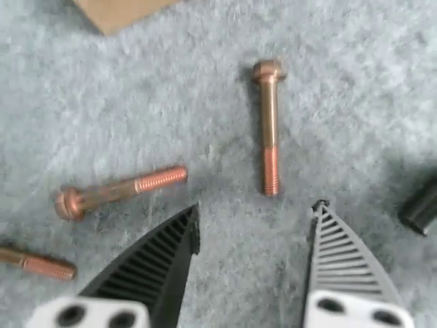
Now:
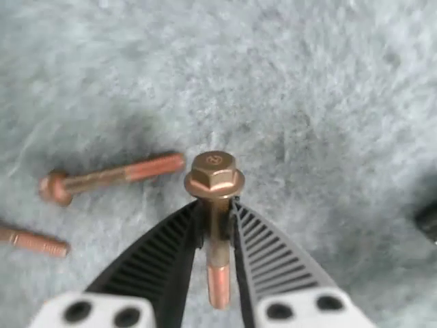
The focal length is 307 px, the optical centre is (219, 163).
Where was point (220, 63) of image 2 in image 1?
[214, 89]
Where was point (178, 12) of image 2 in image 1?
[178, 55]
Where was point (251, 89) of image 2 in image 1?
[239, 109]
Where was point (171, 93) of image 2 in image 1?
[175, 114]
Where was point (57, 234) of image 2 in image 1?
[65, 257]
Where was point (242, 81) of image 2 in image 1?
[232, 102]
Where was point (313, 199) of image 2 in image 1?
[303, 202]
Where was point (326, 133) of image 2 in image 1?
[305, 141]
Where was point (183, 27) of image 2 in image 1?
[182, 66]
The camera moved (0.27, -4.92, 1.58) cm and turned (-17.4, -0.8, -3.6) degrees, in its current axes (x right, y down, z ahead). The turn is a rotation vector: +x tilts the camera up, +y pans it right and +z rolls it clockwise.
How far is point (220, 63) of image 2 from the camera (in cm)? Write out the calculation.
In image 1: (214, 89)
Lens distortion: small
Corrected for the turn = (214, 89) rotated by (17.4, 0.8, 3.6) degrees = (226, -21)
Parallax in y = -21 - 63 = -84 px
Pixels from centre = -21 - 163 = -184 px
Depth = (focal length · move down - pixels from centre · move ahead) / parallax = (307 · (-4.92) - (-184) · 1.58) / (-84) = (-1510.44 - (-290.72)) / (-84) = -1219.72 / (-84) = 14.5 cm
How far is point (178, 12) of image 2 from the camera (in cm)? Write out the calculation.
In image 1: (178, 55)
Lens distortion: small
Corrected for the turn = (178, 55) rotated by (17.4, 0.8, 3.6) degrees = (187, -69)
Parallax in y = -69 - 12 = -81 px
Pixels from centre = -69 - 163 = -232 px
Depth = (focal length · move down - pixels from centre · move ahead) / parallax = (307 · (-4.92) - (-232) · 1.58) / (-81) = (-1510.44 - (-366.56)) / (-81) = -1143.88 / (-81) = 14.1 cm
